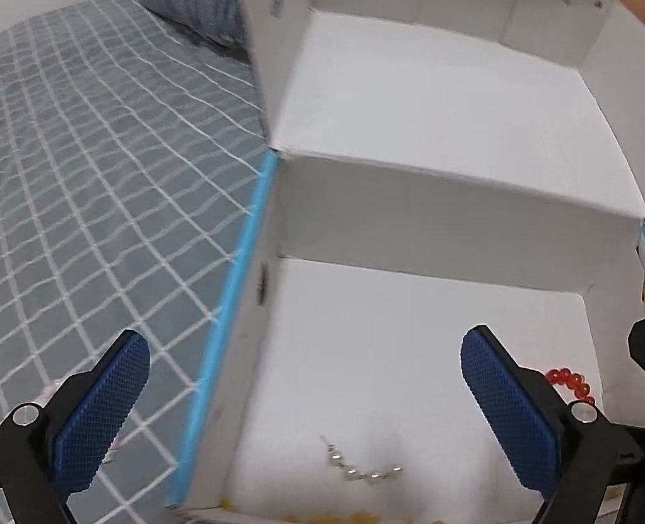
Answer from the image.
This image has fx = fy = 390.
Need depth of point x=18, y=359 from the camera.
about 250 mm
Need depth of point x=122, y=455 from the camera.
about 224 mm
Need depth of point x=222, y=250 from the camera.
about 352 mm
Need depth of point x=308, y=223 from the camera.
about 311 mm
Need depth of point x=368, y=28 from the camera.
about 347 mm
Need depth of point x=329, y=8 from the camera.
about 355 mm
Tell me how far into the scene point x=130, y=71 sits, measured from the camera.
about 598 mm
